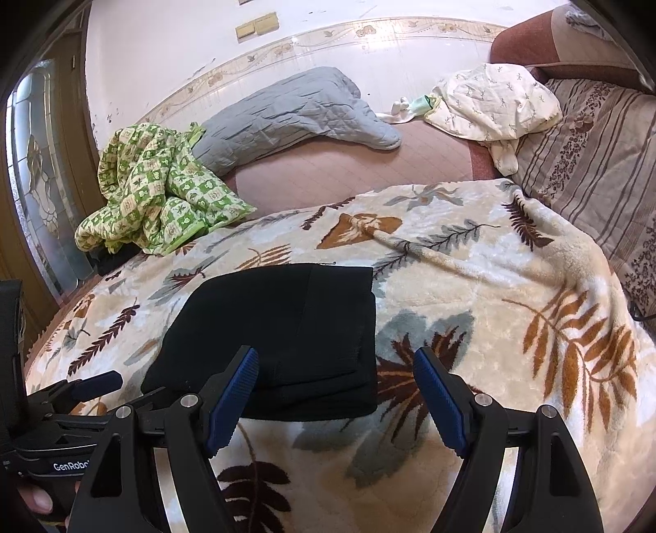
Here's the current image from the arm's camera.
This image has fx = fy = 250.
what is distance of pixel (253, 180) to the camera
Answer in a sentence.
Pixel (253, 180) lies at roughly 62.2cm from the camera.
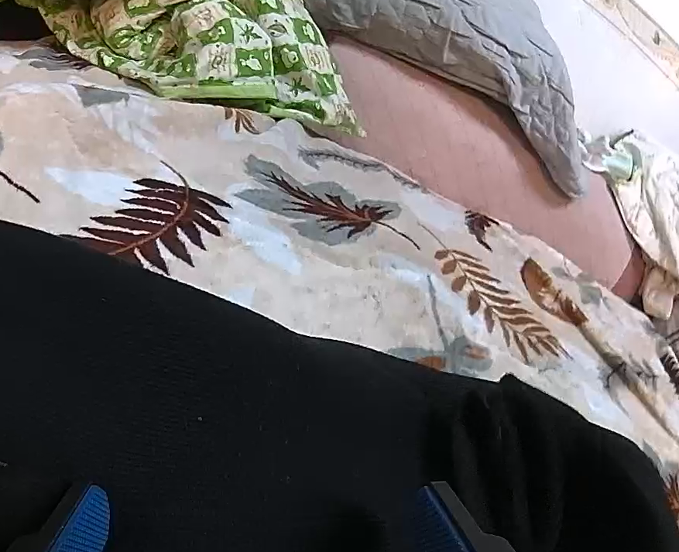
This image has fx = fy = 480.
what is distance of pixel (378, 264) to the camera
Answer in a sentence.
Pixel (378, 264) lies at roughly 28.5cm from the camera.
